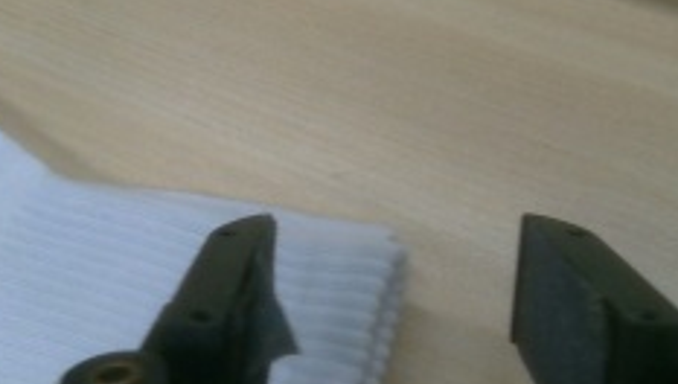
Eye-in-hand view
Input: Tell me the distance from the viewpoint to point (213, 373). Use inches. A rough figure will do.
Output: 3
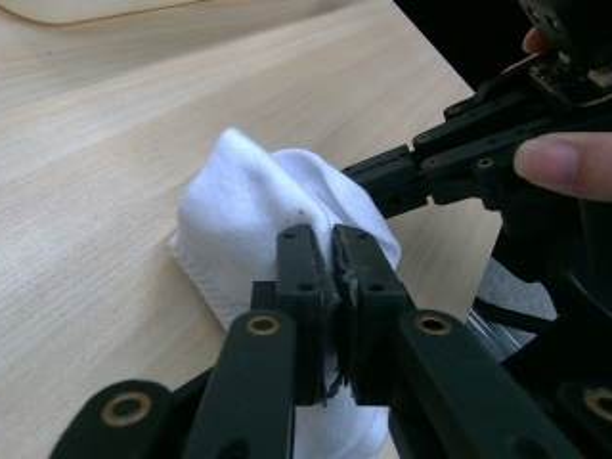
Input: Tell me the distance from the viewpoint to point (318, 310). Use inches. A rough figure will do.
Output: 3
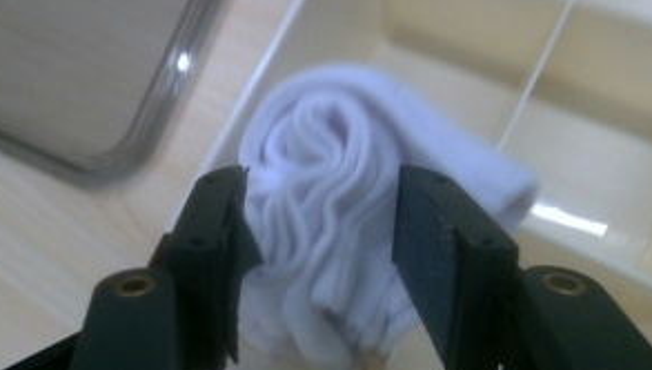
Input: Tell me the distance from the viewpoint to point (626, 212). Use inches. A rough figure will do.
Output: 7
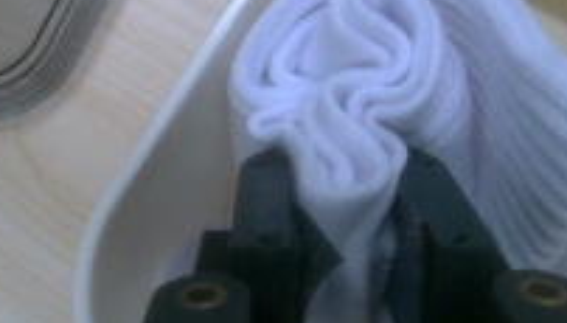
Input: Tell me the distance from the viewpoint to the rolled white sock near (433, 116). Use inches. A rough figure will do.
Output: 4
